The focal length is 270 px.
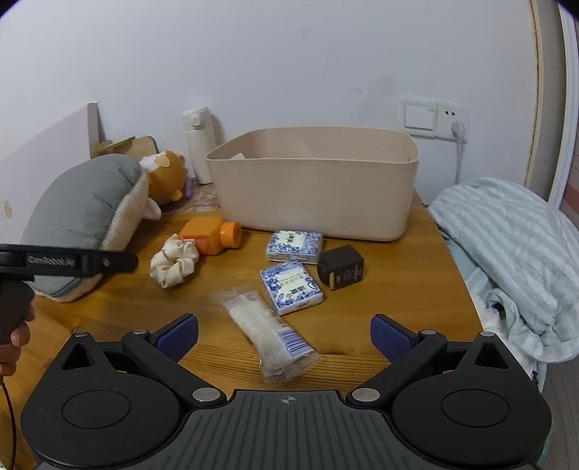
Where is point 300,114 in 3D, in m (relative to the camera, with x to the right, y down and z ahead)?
(0.021, -0.309, 0.539)

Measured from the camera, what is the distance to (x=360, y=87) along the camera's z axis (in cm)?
48.3

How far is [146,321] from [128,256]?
111 millimetres

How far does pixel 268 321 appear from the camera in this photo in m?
0.247

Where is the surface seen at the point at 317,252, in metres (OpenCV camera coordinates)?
(0.032, -0.002, 0.325)

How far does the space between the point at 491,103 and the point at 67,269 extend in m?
0.783

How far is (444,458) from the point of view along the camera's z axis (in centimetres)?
3.4

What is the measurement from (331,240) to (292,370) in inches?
8.02

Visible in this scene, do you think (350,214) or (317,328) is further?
(350,214)

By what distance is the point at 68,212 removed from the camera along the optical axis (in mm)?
309

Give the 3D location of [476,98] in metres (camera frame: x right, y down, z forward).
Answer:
(0.426, -0.358, 0.433)

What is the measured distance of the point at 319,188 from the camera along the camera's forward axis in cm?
31.7

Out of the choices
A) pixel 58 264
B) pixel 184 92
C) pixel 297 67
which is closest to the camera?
pixel 58 264

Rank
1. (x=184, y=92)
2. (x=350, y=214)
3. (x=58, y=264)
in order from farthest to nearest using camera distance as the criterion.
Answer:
(x=184, y=92), (x=350, y=214), (x=58, y=264)

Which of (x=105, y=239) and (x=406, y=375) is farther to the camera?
(x=105, y=239)

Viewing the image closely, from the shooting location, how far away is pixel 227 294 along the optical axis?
0.285 meters

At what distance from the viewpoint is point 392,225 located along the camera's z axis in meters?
0.328

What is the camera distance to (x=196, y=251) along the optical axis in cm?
34.8

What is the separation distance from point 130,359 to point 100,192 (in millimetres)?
376

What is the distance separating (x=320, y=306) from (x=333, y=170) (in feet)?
0.496

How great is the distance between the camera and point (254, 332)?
0.777 feet

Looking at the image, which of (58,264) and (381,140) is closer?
(58,264)

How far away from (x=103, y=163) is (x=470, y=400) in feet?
1.747
